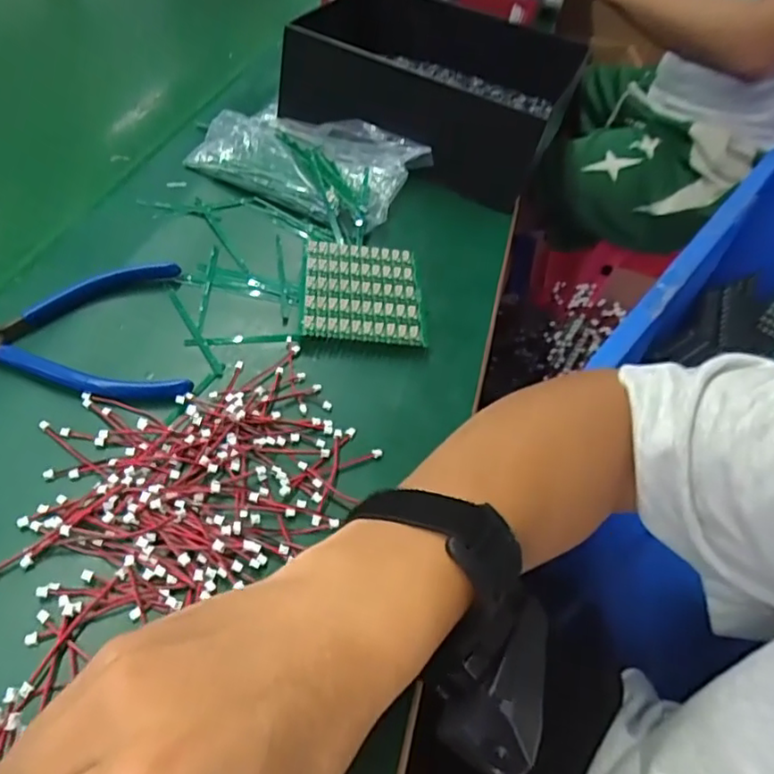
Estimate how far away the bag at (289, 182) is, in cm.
50.1
